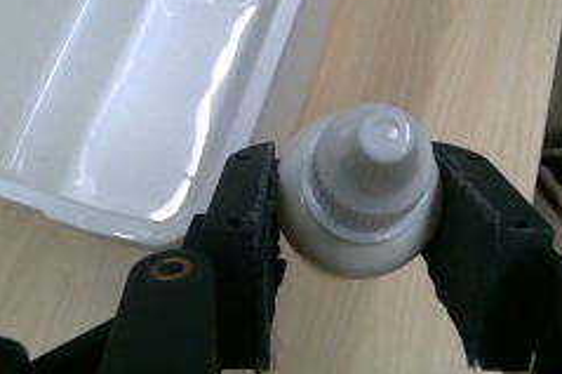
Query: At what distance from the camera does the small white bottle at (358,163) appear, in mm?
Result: 79
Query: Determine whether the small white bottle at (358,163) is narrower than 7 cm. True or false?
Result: true
